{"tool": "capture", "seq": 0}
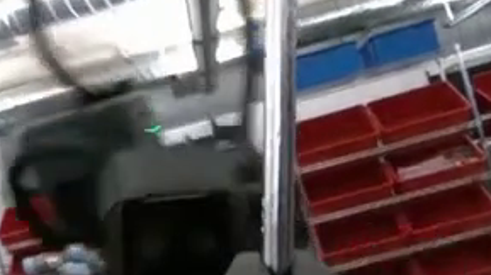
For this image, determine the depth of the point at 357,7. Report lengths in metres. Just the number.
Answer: 4.55
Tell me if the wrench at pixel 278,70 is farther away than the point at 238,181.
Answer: no
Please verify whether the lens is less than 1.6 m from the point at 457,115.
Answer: no
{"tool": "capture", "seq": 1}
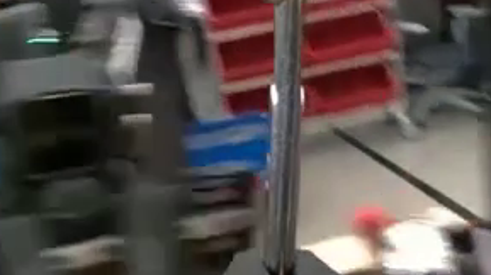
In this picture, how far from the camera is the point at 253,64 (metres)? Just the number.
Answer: 3.42
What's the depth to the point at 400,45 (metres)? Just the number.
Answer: 3.63
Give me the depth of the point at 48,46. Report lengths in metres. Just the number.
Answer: 0.30
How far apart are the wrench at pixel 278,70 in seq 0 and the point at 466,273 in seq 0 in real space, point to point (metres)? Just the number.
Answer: 3.64
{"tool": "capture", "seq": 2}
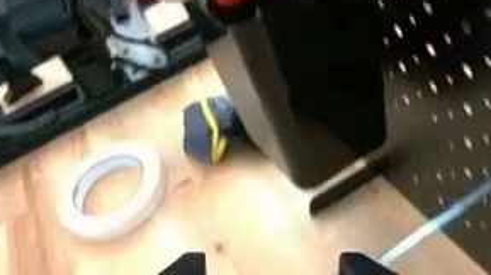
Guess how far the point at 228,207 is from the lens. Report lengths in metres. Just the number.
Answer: 0.50
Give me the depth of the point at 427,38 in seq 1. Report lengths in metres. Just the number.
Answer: 3.91
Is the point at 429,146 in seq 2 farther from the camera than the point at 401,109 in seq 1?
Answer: no
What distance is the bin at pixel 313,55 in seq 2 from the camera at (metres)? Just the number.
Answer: 0.27
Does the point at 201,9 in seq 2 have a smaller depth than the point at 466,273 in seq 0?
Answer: yes
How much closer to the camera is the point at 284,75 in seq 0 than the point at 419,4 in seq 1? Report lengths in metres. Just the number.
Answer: 3.73
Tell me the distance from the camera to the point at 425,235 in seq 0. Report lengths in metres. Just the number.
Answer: 3.35
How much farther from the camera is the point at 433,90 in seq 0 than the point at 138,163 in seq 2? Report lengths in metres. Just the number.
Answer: 2.99
